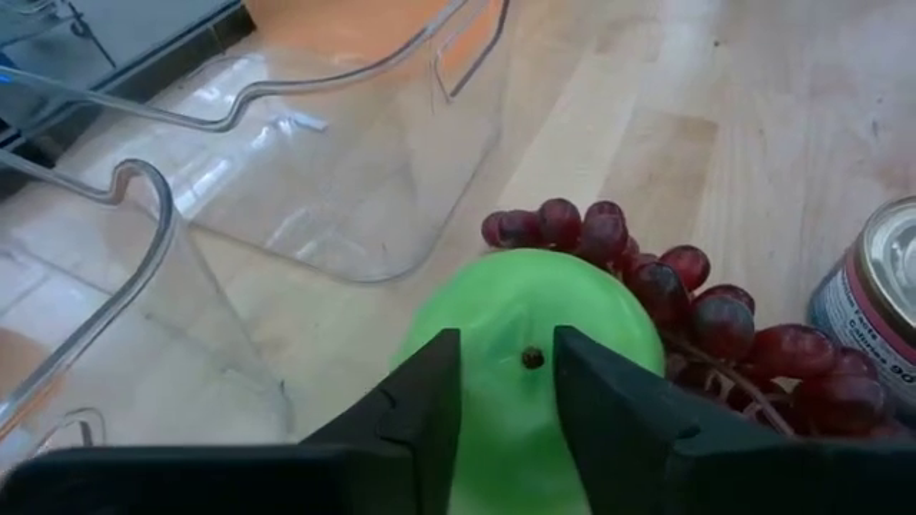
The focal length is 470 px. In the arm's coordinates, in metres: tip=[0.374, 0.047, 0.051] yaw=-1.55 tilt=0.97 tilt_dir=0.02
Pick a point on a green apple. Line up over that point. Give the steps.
Green apple: at (530, 359)
Where the gripper would land: (503, 349)
Gap right in the picture ≈ 0.006 m
Gap up in the picture ≈ -0.003 m
Picture right, in the arm's axes = (cos(yaw), sin(yaw)) = (cos(-1.55), sin(-1.55)) = (0.021, -1.000)
Picture up, in the arm's axes = (-sin(yaw), cos(yaw)) = (1.000, 0.021)
Move = gap right · picture right + gap up · picture up = 0.006 · (0.021, -1.000) + (-0.003) · (1.000, 0.021) = (-0.003, -0.006) m
Goal = tip + move = (0.374, 0.047) + (-0.003, -0.006) = (0.371, 0.041) m
Distance to move = √((-0.003)² + (-0.006)²) = 0.007 m
Lined up already (within 0.02 m)? 0.007 < 0.02, so yes
